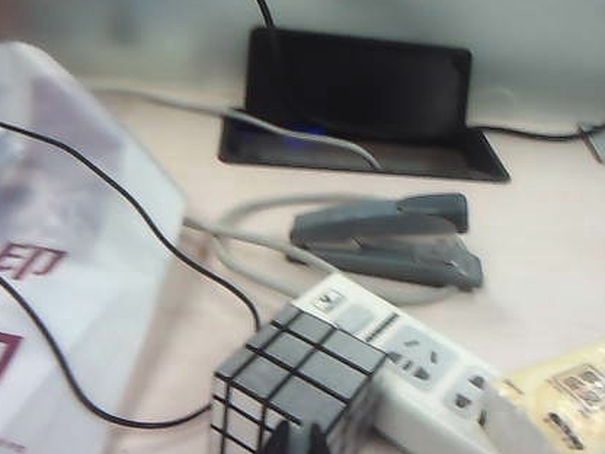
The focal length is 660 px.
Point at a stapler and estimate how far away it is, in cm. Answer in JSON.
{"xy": [387, 239], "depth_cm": 44.1}
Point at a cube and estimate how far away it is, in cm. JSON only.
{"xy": [303, 371], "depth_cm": 28.9}
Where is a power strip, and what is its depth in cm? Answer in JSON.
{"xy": [432, 381], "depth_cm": 32.5}
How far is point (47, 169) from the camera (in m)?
0.432
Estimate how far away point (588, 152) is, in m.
0.681
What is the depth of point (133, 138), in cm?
44.2
